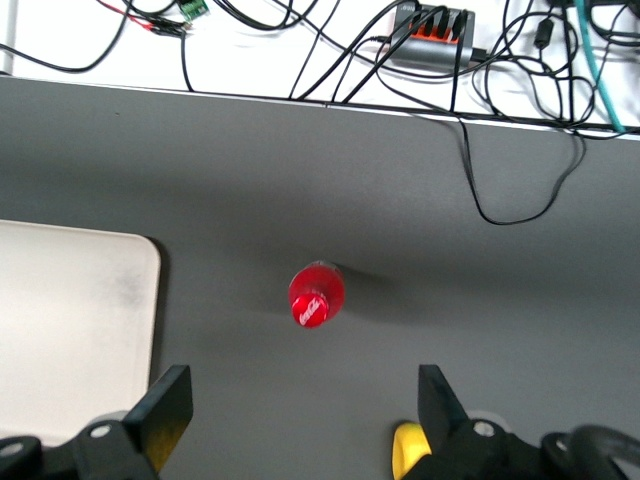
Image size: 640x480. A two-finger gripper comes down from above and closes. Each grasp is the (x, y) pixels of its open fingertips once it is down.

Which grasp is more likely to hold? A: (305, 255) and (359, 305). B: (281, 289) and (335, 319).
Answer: B

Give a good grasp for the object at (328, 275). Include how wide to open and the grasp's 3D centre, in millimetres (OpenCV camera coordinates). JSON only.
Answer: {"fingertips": [[282, 281], [343, 308]], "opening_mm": 53, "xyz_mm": [-9, 43, 308]}

